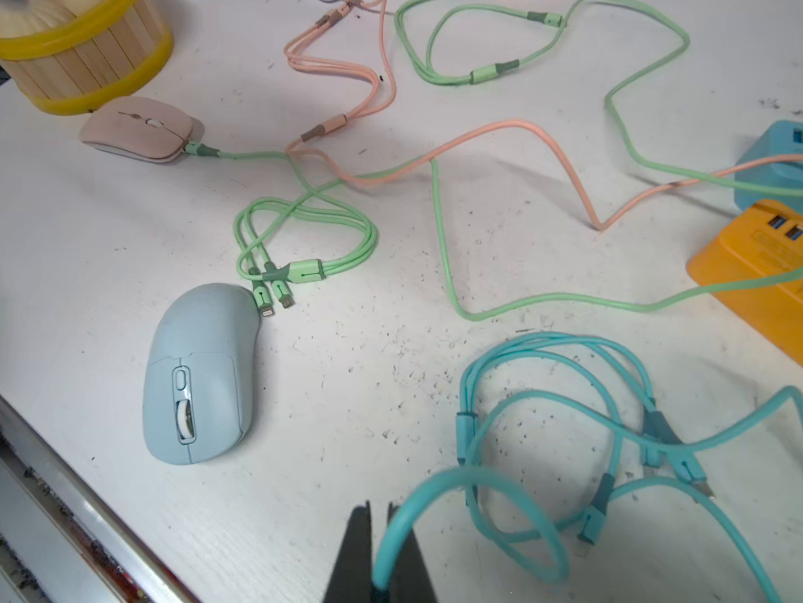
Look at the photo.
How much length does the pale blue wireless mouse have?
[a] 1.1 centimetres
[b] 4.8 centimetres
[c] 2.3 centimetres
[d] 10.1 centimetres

d

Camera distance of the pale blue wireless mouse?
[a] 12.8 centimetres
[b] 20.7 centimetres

b

